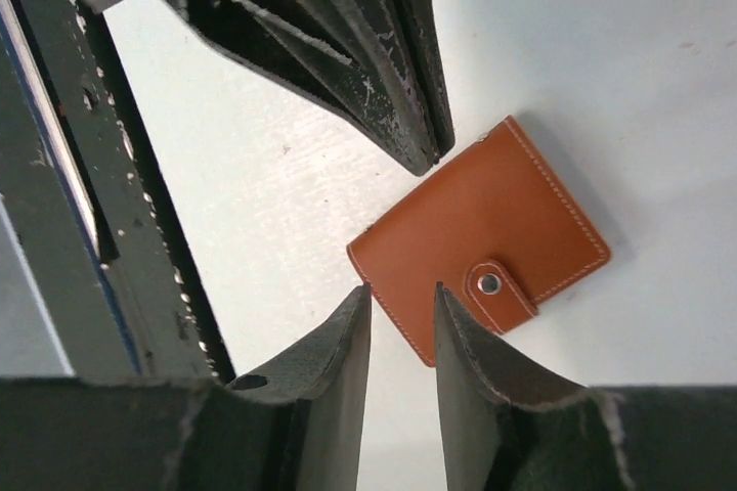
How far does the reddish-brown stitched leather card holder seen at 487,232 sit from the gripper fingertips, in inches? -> 3
